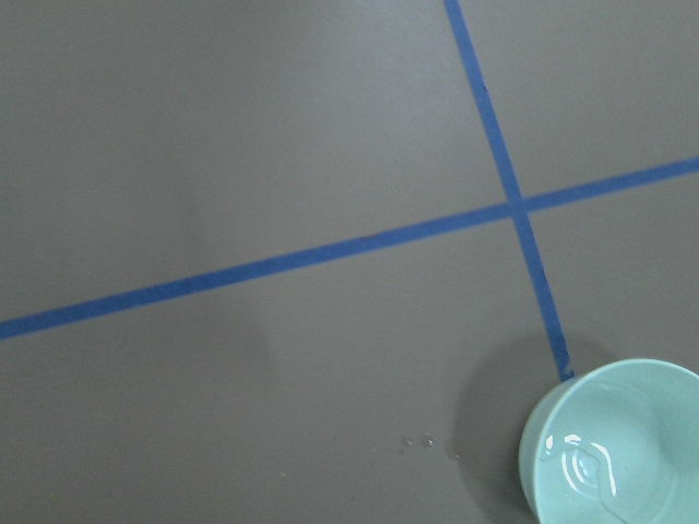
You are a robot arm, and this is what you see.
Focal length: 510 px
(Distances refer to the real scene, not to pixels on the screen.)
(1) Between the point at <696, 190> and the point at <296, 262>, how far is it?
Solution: I'd say 10.4 inches.
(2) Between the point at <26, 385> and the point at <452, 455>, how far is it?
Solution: I'd say 9.5 inches.
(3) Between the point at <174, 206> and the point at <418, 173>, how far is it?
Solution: I'd say 5.9 inches.
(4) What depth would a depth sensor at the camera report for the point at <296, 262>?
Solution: Its depth is about 11.8 inches.
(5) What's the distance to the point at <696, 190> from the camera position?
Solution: That's 13.0 inches.
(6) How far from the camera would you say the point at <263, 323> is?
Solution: 11.6 inches.
